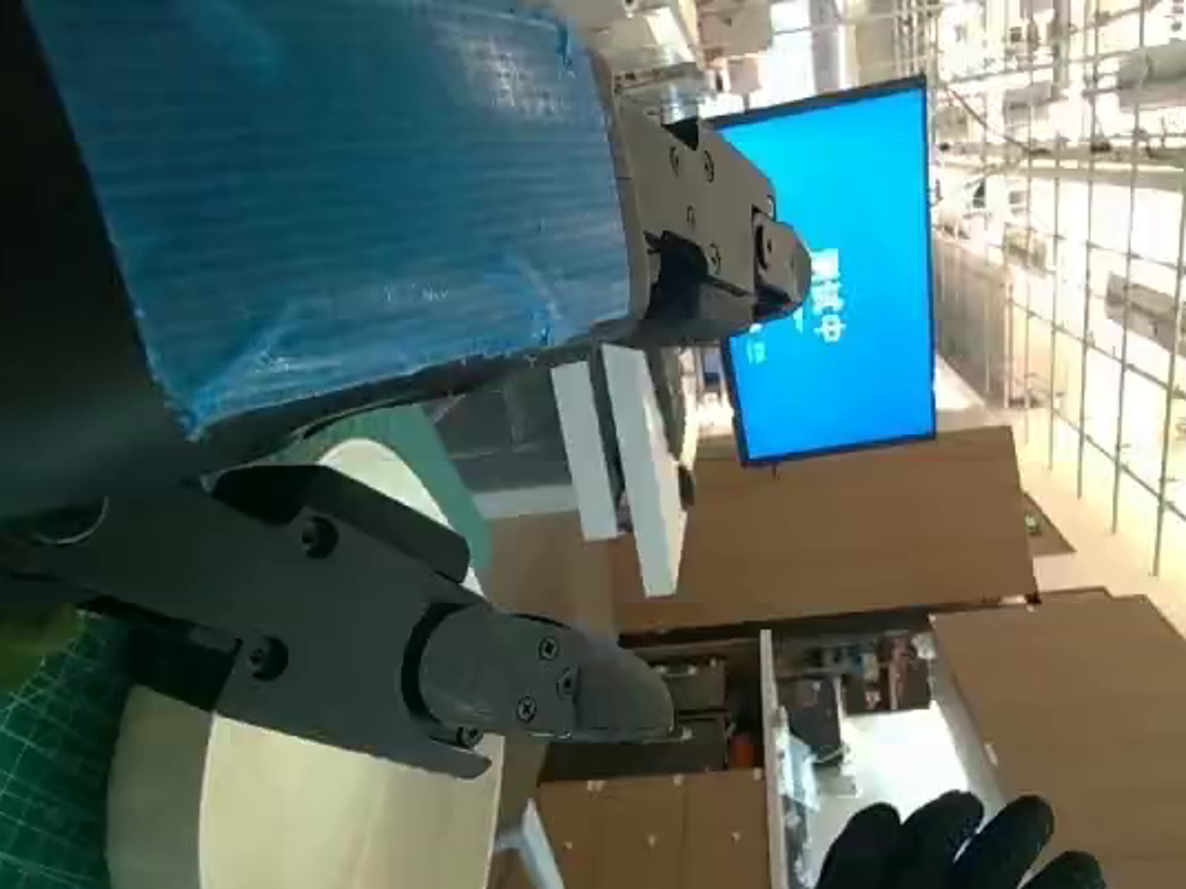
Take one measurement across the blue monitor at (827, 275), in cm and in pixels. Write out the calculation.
Actual span: about 56.8 cm
Endpoints: (821, 97), (834, 450)
Span in pixels = sqrt((834 - 821)^2 + (450 - 97)^2) = 353 px
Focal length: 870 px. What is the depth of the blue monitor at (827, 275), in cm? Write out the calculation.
Depth = focal length * actual span / span in pixels = 870 * 56.8 / 353 = 140.0 cm
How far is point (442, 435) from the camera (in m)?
1.728
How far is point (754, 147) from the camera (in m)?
1.291
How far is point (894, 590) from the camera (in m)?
3.098
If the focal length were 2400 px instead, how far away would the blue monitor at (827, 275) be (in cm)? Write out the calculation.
Depth = focal length * actual span / span in pixels = 2400 * 56.8 / 353 = 386.2 cm
